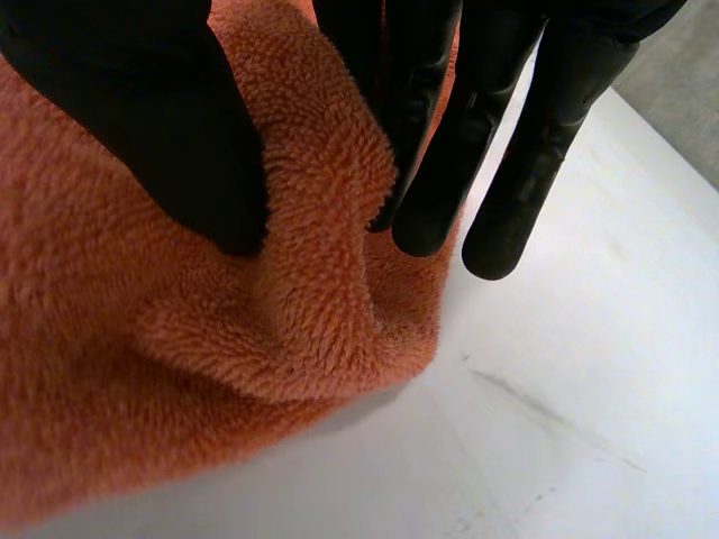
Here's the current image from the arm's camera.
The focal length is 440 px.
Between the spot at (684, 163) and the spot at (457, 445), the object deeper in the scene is the spot at (684, 163).
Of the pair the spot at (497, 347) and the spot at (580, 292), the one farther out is the spot at (580, 292).
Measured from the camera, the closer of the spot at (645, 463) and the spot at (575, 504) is the spot at (575, 504).
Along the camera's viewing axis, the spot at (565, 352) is 19 centimeters out.
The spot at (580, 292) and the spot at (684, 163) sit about 40 centimeters from each other.
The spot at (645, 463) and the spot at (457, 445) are 9 centimeters apart.
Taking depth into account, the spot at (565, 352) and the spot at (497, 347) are 4 centimeters apart.
